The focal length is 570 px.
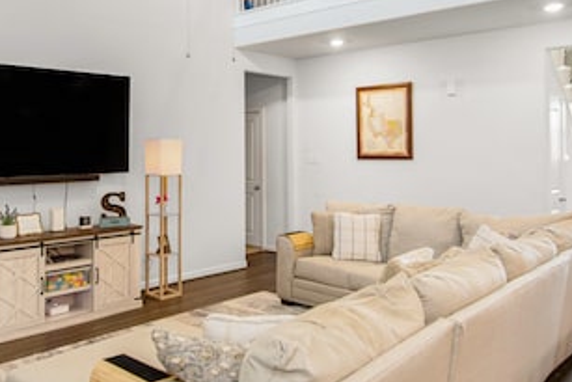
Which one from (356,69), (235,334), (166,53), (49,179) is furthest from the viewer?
(356,69)

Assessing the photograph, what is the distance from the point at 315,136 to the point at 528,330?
4.42m

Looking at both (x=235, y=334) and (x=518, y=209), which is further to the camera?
(x=518, y=209)

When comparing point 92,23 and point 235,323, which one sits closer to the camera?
point 235,323

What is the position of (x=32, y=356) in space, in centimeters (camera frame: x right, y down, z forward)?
(-169, 108, 383)

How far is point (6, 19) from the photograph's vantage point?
4318 mm

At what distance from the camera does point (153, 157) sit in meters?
5.13

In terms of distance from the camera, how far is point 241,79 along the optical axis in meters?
6.41

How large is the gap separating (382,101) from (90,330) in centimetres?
390

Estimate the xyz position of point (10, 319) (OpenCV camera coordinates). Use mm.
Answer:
(-2009, 917, 4137)

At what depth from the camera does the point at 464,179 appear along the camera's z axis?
599cm

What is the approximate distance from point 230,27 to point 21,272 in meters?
3.45

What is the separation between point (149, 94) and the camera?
545 centimetres

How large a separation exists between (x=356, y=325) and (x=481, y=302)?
0.85 m

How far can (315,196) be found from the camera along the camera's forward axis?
23.5ft

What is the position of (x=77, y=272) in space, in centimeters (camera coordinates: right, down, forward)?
(-168, 64, 457)

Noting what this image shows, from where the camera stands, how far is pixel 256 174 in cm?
761

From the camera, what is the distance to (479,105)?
582cm

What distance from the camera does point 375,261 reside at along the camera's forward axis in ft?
16.1

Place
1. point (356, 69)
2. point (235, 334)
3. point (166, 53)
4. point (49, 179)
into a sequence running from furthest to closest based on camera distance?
point (356, 69) > point (166, 53) > point (49, 179) > point (235, 334)

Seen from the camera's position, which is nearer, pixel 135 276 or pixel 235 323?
pixel 235 323

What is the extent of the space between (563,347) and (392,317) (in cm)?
212

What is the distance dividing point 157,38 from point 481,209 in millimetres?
3679
